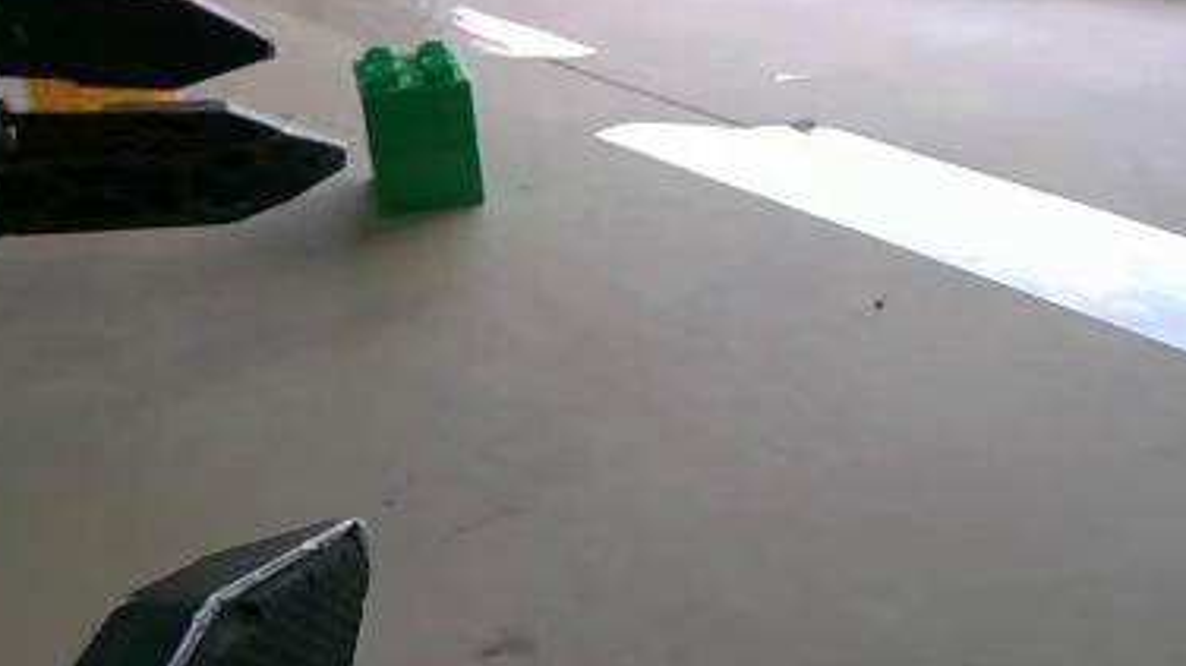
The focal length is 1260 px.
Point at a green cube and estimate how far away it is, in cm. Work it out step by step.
Location: (417, 99)
Edges: (410, 59), (431, 209)
Size in pixels = √((431 − 410)² + (209 − 59)²) = 151 px
Actual size ≈ 4.5 cm
Distance from the camera = focal length × actual size / size in pixels = 1260 × 4.5 / 151 = 37.5 cm
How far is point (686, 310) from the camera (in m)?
0.333
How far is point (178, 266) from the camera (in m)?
0.353
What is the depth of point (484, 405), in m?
0.292
